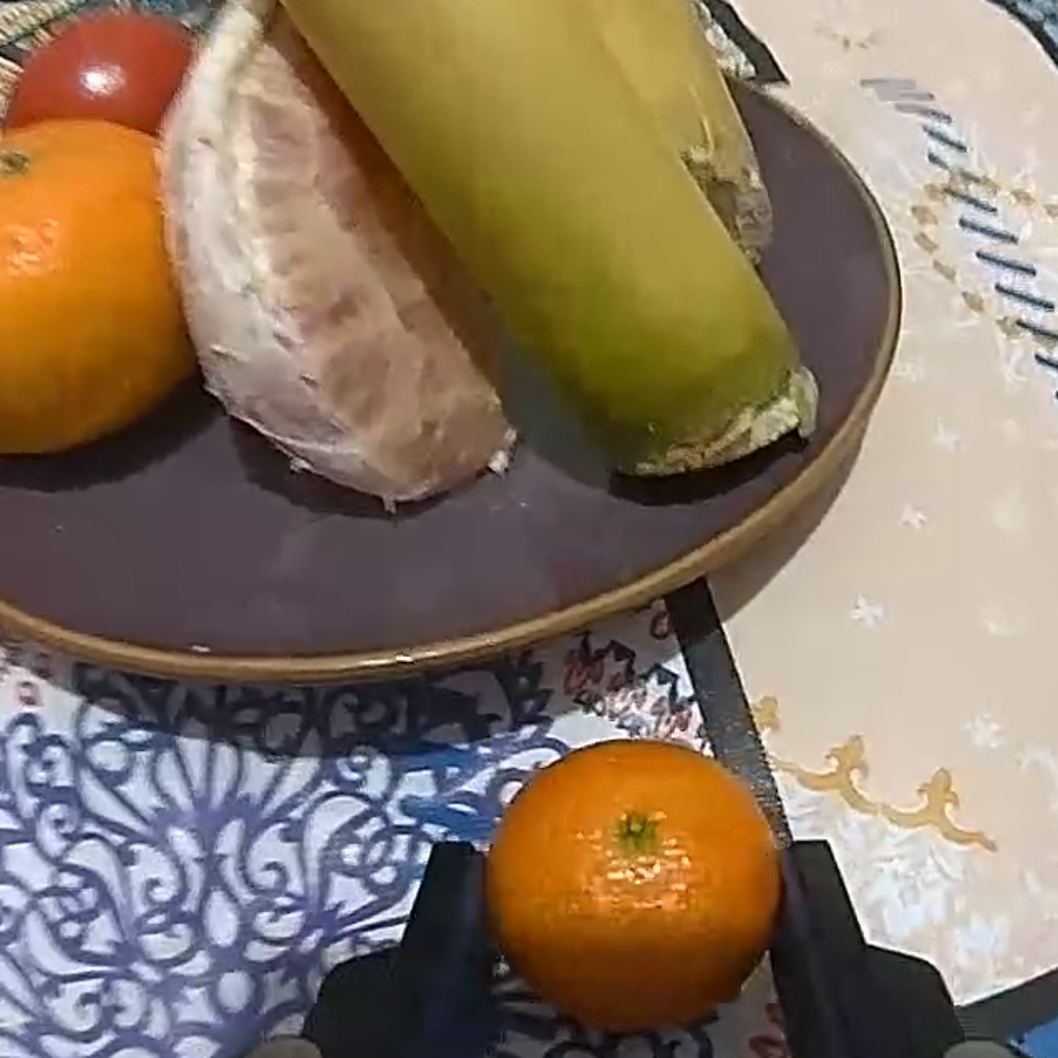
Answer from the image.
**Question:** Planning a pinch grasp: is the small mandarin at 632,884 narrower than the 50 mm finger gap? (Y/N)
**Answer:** Y

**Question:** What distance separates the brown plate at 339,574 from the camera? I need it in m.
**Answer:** Approximately 0.138 m.

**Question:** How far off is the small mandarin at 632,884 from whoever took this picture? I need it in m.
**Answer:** The camera is 0.103 m from the small mandarin at 632,884.

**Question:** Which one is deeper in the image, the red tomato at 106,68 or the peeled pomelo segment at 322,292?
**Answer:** I think the red tomato.

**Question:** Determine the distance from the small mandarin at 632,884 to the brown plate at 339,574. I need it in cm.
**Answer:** That's roughly 6.3 cm.

